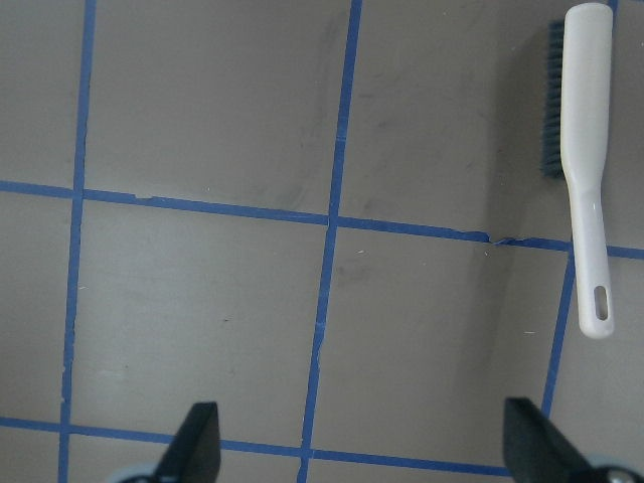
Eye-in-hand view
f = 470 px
Along the approach vector, what's the offset from the TCP to the brush near [576, 126] (inches)?
9.6 inches
From the wrist camera view, is the brush near [576, 126] on the gripper's left side?
nope
Self-check: in my camera frame, up or down to aim at the brush near [576, 126]?
up
